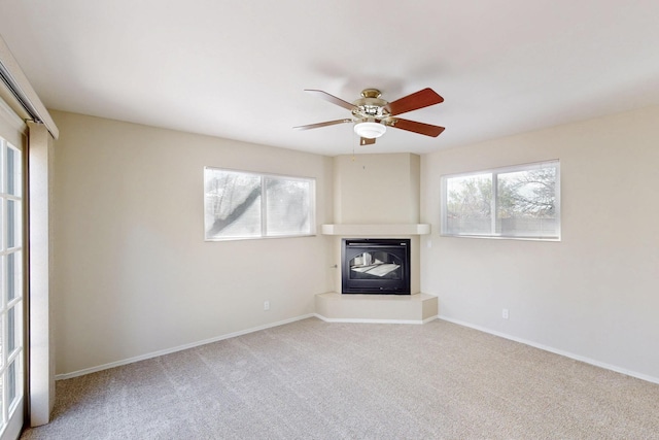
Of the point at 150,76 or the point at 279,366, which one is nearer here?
the point at 150,76

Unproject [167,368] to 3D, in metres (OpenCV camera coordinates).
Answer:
(-1.60, 1.46, 3.06)

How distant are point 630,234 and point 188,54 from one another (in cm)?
400

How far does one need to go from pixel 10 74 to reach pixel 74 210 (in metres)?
1.70

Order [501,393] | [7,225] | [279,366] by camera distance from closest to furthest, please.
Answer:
[7,225], [501,393], [279,366]

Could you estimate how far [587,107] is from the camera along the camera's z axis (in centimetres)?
281

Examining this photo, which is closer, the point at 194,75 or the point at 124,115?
the point at 194,75

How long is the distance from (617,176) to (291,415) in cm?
364

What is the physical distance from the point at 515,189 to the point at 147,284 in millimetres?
4385

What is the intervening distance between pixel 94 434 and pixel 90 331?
1.17 meters

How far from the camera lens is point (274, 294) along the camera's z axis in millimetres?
4285

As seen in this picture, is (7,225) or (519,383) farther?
(519,383)

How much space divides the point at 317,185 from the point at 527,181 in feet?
9.05

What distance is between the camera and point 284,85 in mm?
2326

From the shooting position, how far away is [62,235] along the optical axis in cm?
287

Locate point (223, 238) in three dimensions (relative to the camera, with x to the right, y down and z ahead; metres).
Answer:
(-1.31, 0.23, 3.86)

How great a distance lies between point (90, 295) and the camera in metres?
2.99

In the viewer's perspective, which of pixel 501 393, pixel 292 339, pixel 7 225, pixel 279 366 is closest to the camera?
pixel 7 225

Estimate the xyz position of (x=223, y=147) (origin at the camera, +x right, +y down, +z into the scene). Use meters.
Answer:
(-1.30, -0.89, 3.83)

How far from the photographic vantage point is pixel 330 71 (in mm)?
2107

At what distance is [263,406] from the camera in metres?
2.42

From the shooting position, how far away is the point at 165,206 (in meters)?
3.41

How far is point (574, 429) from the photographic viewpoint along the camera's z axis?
7.00ft
